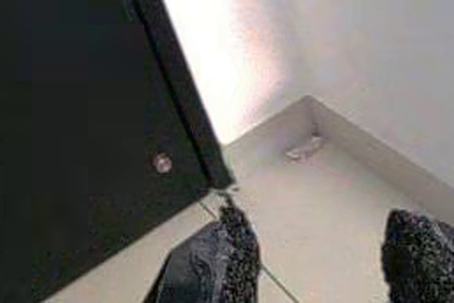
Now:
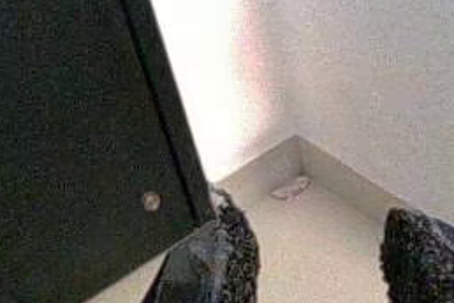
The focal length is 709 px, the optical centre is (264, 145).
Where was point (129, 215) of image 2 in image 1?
[142, 177]
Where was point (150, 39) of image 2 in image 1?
[151, 8]
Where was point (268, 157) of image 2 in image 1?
[280, 118]
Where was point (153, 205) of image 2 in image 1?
[165, 167]
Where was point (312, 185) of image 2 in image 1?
[326, 145]
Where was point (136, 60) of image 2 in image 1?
[139, 29]
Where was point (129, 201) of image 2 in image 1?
[141, 165]
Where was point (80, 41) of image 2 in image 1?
[81, 12]
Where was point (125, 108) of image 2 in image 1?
[131, 76]
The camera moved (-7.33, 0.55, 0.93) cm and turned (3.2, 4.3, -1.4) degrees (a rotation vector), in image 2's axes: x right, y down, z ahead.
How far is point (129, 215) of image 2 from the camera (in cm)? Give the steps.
Same point in image 1: (142, 177)
Lens distortion: small
Corrected for the turn = (142, 177) rotated by (-3.2, -4.3, 1.4) degrees = (85, 214)
Shift in x = 85 - 129 = -44 px
Pixels from centre = 85 - 264 = -179 px
Depth = (focal length * move right - pixels from centre * move ahead) / shift = (709 * (-7.33) - (-179) * 0.93) / (-44) = (-5196.97 - (-166.47)) / (-44) = -5030.5 / (-44) = 114.3 cm
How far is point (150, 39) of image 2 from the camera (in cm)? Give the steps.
Same point in image 1: (151, 8)
Lens distortion: small
Corrected for the turn = (151, 8) rotated by (-3.2, -4.3, 1.4) degrees = (100, 44)
Shift in x = 100 - 150 = -50 px
Pixels from centre = 100 - 264 = -164 px
Depth = (focal length * move right - pixels from centre * move ahead) / shift = (709 * (-7.33) - (-164) * 0.93) / (-50) = (-5196.97 - (-152.52)) / (-50) = -5044.45 / (-50) = 100.9 cm
